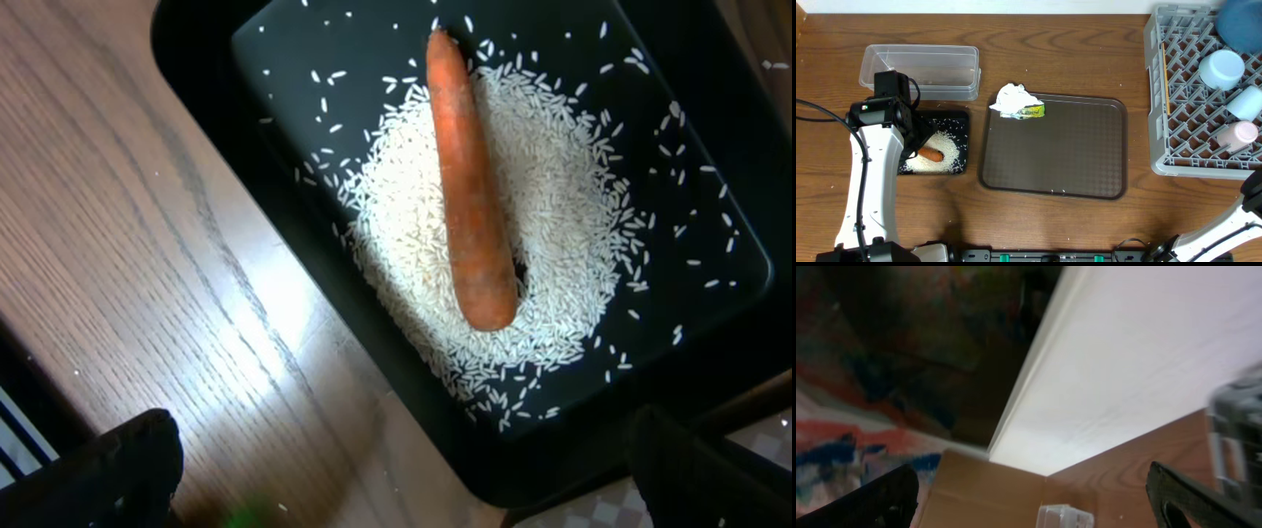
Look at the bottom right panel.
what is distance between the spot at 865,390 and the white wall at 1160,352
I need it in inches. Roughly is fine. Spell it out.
sixty-two inches
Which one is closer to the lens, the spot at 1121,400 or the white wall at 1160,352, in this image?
the white wall at 1160,352
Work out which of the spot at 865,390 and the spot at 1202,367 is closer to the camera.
the spot at 1202,367
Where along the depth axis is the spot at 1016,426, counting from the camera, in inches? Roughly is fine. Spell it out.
thirty-two inches
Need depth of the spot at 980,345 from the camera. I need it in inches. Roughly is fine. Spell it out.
sixty-nine inches
